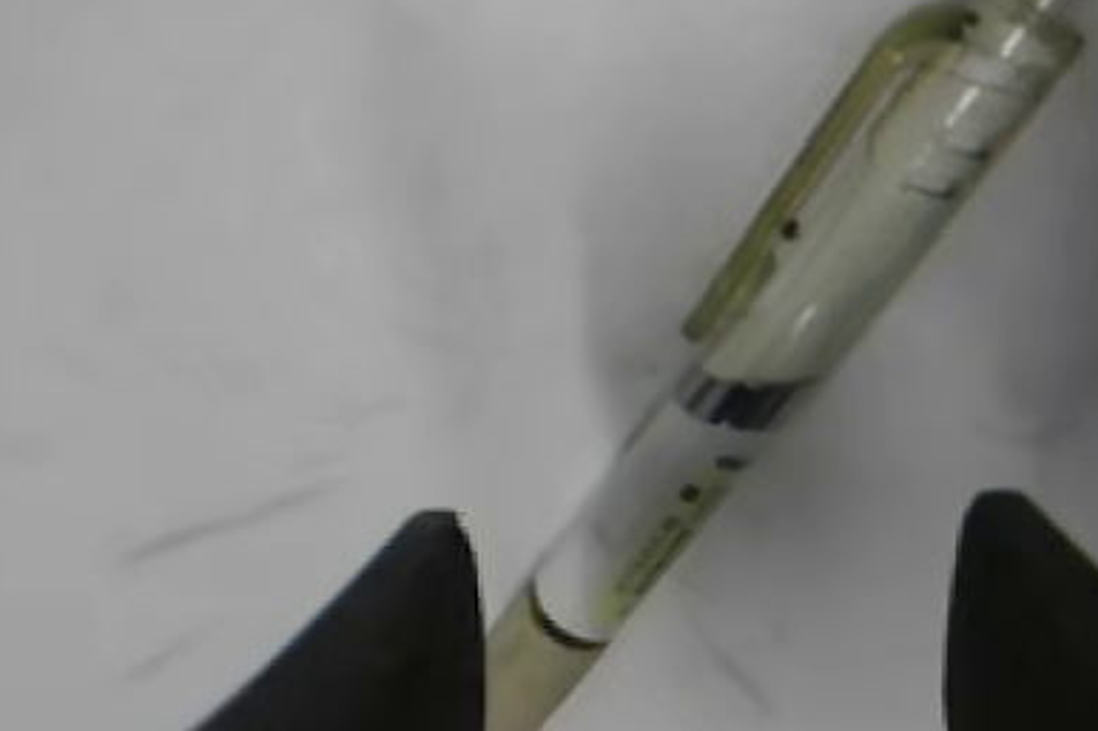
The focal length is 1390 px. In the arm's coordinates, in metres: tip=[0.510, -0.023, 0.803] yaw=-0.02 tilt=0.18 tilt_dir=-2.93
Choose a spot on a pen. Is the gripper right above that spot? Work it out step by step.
Pen: pixel (962, 69)
Where the gripper would land: (752, 470)
Offset right in the image: about 0.017 m
Offset up in the image: about 0.041 m
Image right, in the arm's axes = (cos(yaw), sin(yaw)) = (cos(-0.02), sin(-0.02)) = (1.000, -0.020)
Image up, in the arm's axes = (-sin(yaw), cos(yaw)) = (0.020, 1.000)
Move = offset right * image right + offset up * image up = 0.017 * (1.000, -0.020) + 0.041 * (0.020, 1.000) = (0.018, 0.041) m
Goal = tip + move = (0.510, -0.023) + (0.018, 0.041) = (0.528, 0.018) m
Distance to move = sqrt(0.018^2 + 0.041^2) = 0.045 m
Lined up (within 0.02 m)? 0.045 >= 0.02, so no
